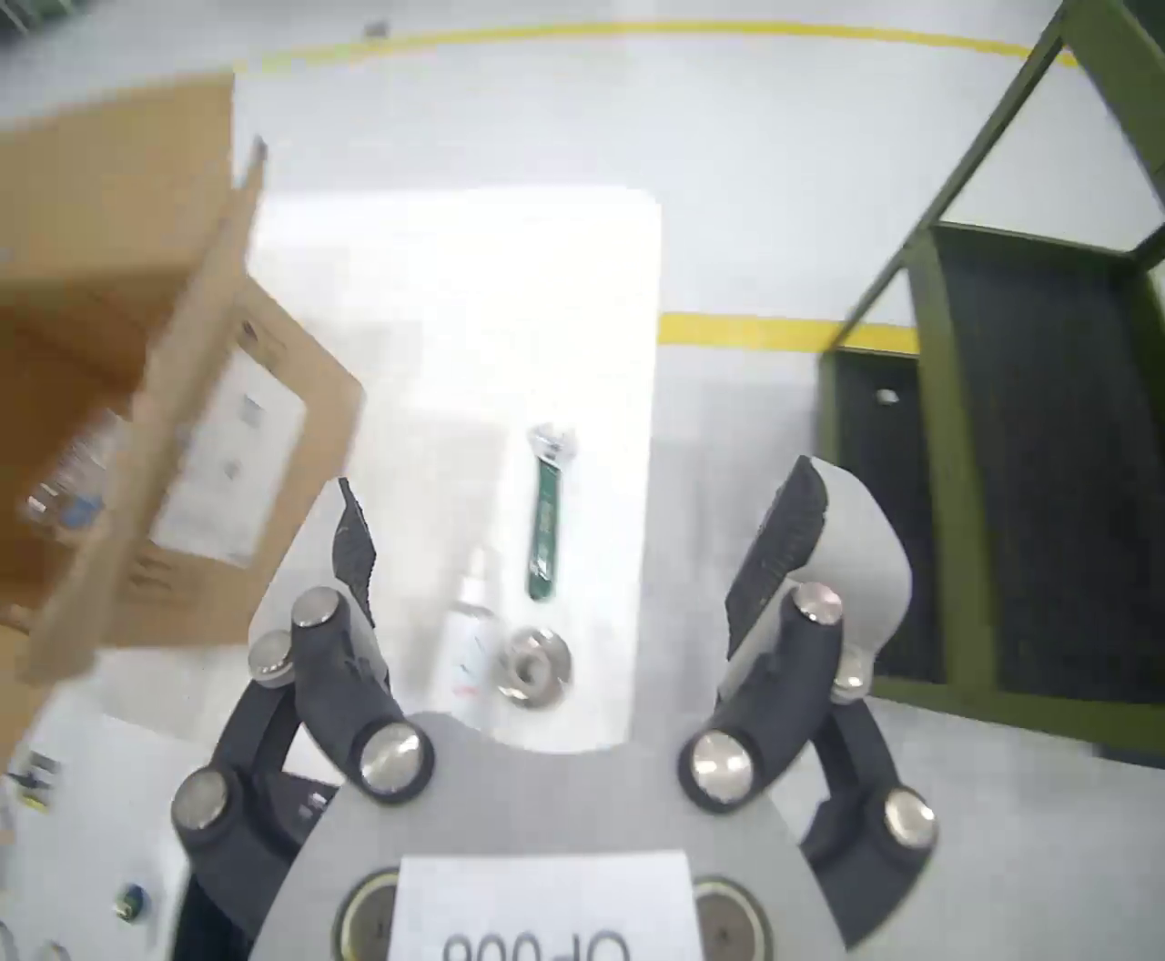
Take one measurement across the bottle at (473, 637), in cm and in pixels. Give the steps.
Real span ≈ 4.2 cm
Opposite edges: (442, 634), (495, 640)
Apparent span = √((495 - 442)² + (640 - 634)²) = 53 px
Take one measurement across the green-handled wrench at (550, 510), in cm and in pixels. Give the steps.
Real span ≈ 14.4 cm
Opposite edges: (550, 596), (552, 424)
Apparent span = √((552 - 550)² + (596 - 424)²) = 172 px
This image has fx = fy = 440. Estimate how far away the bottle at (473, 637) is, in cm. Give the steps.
Depth = focal length × real span / apparent span = 440 × 4.2 / 53 = 34.9 cm
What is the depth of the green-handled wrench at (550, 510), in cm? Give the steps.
Depth = focal length × real span / apparent span = 440 × 14.4 / 172 = 36.8 cm
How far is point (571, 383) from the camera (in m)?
0.396
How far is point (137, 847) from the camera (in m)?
0.506
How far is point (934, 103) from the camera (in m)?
1.370
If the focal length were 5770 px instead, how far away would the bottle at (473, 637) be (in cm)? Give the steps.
Depth = focal length × real span / apparent span = 5770 × 4.2 / 53 = 457.2 cm
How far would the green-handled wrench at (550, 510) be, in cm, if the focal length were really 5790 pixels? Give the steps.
Depth = focal length × real span / apparent span = 5790 × 14.4 / 172 = 484.7 cm
